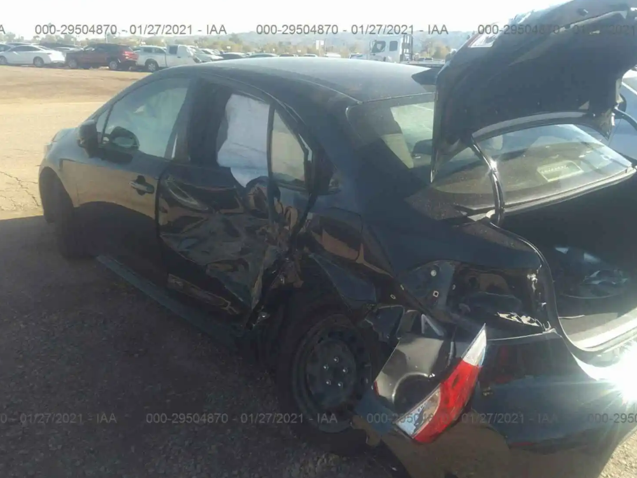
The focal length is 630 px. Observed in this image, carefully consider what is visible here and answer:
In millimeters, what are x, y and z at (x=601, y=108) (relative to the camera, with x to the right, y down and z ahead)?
(1340, -618, 2914)

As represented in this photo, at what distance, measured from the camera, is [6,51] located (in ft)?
129

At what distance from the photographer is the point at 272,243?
2869mm

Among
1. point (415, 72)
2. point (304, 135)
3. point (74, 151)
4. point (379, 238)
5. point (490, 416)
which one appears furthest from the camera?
point (74, 151)

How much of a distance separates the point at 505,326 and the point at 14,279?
12.7 ft

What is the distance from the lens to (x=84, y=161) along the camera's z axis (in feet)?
14.4

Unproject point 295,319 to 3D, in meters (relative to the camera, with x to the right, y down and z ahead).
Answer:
(-0.10, 0.35, 2.75)

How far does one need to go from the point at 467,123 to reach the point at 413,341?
0.93 meters

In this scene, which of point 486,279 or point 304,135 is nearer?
point 486,279

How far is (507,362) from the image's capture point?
6.40 ft

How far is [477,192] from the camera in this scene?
252 cm

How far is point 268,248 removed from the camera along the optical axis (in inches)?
114

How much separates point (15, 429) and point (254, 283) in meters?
1.31

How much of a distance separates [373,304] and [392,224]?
31 cm

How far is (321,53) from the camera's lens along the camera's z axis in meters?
23.6

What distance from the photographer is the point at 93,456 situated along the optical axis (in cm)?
282

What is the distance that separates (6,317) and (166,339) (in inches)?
43.0

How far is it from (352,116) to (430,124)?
0.44 metres

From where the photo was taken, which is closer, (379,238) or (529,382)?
(529,382)

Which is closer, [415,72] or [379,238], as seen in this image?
[379,238]

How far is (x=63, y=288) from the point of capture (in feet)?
14.7

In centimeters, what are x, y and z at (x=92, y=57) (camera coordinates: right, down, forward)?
(-1238, -992, 3567)

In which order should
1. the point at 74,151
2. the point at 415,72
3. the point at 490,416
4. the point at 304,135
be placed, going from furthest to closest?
the point at 74,151 → the point at 415,72 → the point at 304,135 → the point at 490,416
